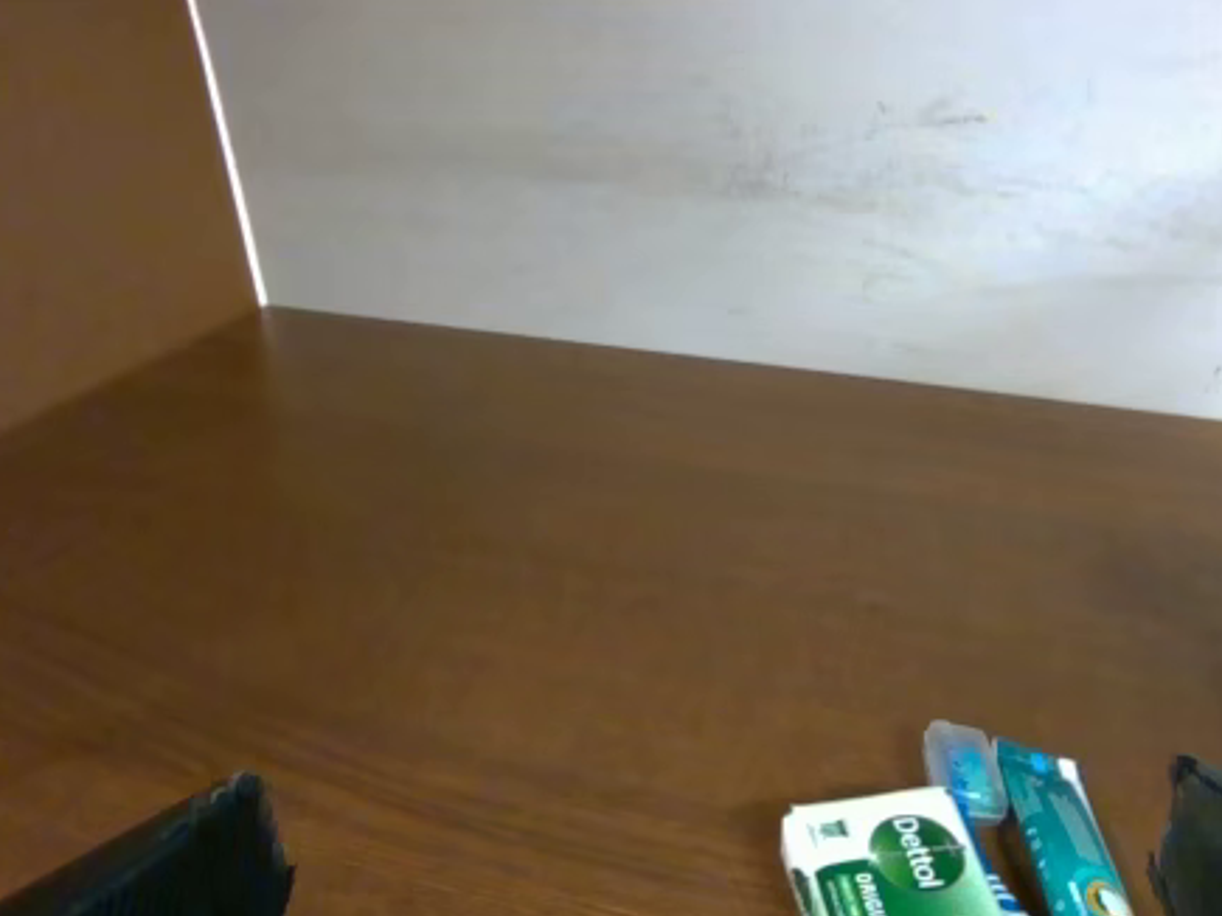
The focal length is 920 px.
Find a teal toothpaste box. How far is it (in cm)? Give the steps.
Location: (1068, 855)
Edge pixels: (1041, 883), (1107, 859)
Size in the image = √((1107 − 1041)² + (883 − 859)²) = 70 px
Actual size ≈ 2.2 cm
Depth = focal length × actual size ÷ size in the image = 920 × 2.2 ÷ 70 = 28.9 cm
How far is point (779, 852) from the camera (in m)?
0.297
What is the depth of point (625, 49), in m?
0.587
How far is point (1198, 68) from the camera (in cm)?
50.3
